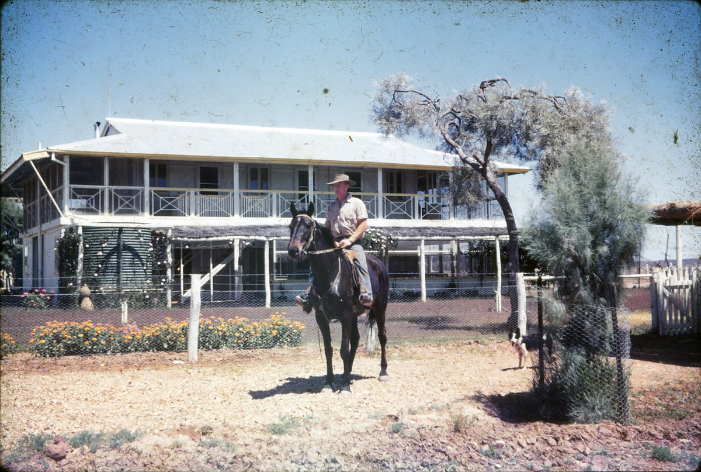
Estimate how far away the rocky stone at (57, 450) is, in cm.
473.4
